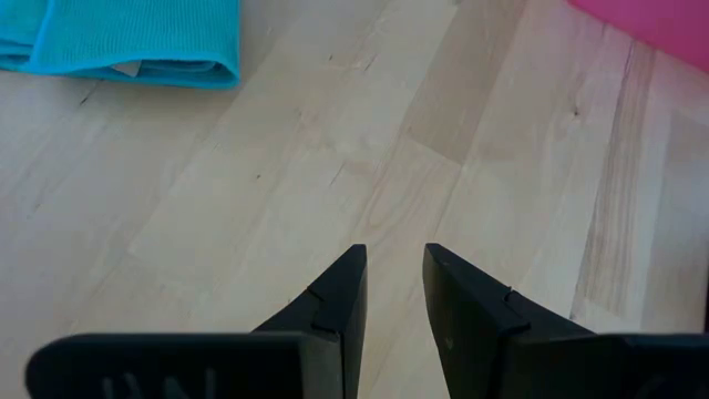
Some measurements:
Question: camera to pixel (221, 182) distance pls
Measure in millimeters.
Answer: around 195 millimeters

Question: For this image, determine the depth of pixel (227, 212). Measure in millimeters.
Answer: around 191 millimeters

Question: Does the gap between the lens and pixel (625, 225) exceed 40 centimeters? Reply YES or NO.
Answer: NO

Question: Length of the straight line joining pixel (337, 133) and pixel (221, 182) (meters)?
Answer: around 0.073 meters

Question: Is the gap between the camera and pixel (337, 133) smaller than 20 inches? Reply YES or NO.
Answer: YES

